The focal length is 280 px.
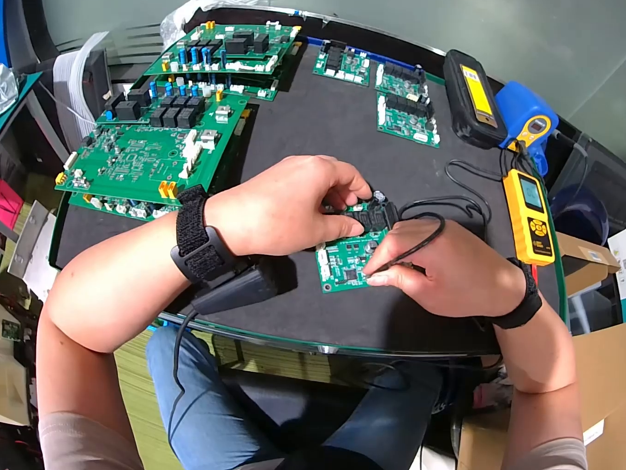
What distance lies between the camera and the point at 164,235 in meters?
0.167

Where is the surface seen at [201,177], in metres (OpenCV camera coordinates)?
(-0.104, -0.052, 0.243)

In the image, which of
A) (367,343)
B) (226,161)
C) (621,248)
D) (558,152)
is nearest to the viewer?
(367,343)

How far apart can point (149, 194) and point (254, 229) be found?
0.428 ft

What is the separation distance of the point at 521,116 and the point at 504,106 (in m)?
0.043

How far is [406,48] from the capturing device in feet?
2.469

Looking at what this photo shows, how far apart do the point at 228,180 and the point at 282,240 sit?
0.426 feet

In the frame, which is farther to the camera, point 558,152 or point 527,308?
point 558,152

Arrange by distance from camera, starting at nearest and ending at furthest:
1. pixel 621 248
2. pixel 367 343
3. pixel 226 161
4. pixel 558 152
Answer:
pixel 367 343
pixel 226 161
pixel 621 248
pixel 558 152

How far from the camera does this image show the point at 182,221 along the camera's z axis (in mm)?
169

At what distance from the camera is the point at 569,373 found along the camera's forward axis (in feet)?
0.630

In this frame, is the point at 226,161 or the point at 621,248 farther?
the point at 621,248

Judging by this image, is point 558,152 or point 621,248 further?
point 558,152

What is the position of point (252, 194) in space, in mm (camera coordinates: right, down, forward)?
(-41, -27, 185)

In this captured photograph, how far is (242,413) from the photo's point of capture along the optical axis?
1.686 feet

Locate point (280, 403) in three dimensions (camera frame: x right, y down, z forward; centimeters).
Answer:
(-8.9, 38.6, 56.9)

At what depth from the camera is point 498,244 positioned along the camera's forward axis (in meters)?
0.309

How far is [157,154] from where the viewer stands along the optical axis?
9.84 inches

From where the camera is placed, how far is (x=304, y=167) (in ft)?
0.653

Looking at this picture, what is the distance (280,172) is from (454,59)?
45.5 cm

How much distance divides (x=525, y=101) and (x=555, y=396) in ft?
1.433

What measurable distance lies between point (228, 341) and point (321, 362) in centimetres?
37.8

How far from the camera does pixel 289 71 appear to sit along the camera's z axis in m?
0.376
